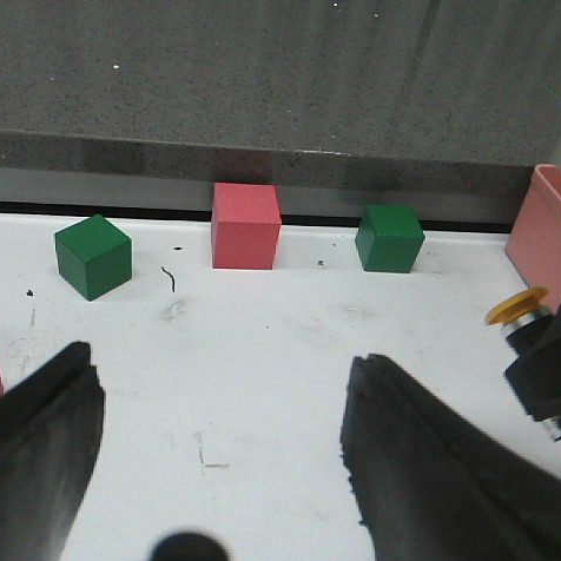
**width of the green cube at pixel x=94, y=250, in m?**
approximately 0.073m

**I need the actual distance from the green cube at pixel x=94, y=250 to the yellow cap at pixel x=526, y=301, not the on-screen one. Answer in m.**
approximately 0.330m

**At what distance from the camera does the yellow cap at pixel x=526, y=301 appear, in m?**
approximately 0.324m

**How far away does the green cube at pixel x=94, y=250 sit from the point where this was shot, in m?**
approximately 0.494m

